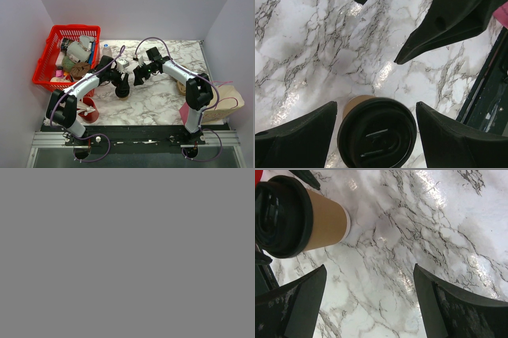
Is the gripper lined up with the coffee cup seen at (325, 223) to within 3 cm? True or false? false
tcp to the coffee cup seen at (325, 223) along the approach axis, how far
Answer in cm. Tell me briefly. About 6.3 cm, forward only.
